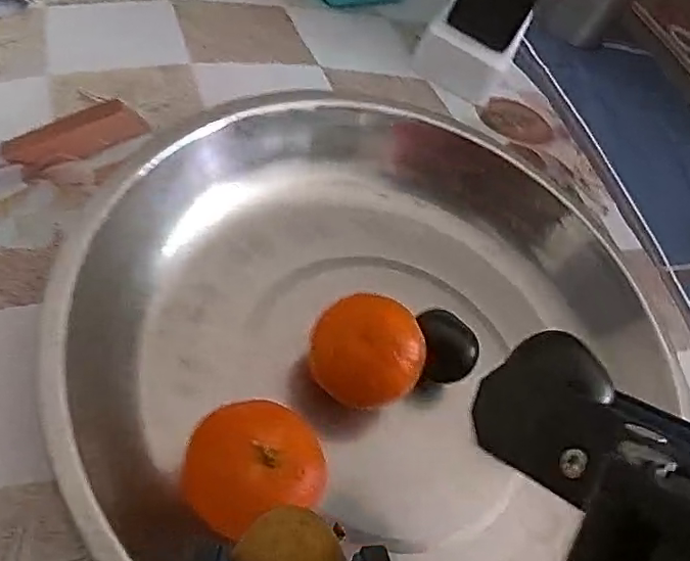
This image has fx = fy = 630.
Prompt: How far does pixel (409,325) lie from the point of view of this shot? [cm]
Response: Roughly 19.6 cm

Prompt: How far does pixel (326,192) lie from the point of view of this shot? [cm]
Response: Roughly 25.5 cm

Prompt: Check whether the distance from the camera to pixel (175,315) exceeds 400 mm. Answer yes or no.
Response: No

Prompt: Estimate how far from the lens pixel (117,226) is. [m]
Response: Roughly 0.187 m

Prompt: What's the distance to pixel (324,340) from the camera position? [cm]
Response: Roughly 19.3 cm

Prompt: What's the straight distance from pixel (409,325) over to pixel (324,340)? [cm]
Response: Roughly 2.7 cm

